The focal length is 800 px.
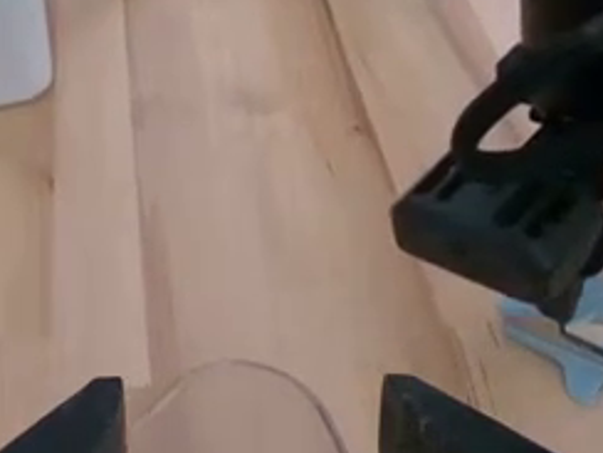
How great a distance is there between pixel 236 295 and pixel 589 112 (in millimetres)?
188

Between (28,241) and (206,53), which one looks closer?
(28,241)

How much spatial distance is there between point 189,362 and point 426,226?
0.155 meters

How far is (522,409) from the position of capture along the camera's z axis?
1.187 feet

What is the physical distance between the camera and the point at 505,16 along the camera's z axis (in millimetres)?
557

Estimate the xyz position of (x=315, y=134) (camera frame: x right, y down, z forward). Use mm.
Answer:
(6, -52, 474)

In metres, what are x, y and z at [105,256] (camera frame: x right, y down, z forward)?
(-0.102, 0.015, 0.406)

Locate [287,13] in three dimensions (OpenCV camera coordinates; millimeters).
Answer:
(-11, -143, 555)

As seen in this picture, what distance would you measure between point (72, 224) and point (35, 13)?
128 millimetres

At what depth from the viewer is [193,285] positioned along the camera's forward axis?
15.63 inches

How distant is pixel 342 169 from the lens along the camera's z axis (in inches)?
17.95

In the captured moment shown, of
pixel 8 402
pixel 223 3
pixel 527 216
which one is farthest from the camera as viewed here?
pixel 223 3

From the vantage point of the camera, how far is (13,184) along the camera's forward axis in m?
0.438

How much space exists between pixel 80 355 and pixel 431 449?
0.997 ft

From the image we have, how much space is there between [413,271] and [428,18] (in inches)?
8.48

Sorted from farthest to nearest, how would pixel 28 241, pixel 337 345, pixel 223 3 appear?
1. pixel 223 3
2. pixel 28 241
3. pixel 337 345

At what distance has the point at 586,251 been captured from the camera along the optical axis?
256 millimetres

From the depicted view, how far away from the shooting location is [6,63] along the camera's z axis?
45.7 centimetres

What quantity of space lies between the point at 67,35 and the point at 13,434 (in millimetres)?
296

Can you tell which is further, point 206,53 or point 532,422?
point 206,53

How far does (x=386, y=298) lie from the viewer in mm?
398

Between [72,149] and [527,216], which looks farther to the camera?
[72,149]

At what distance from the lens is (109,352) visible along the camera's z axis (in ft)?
1.205
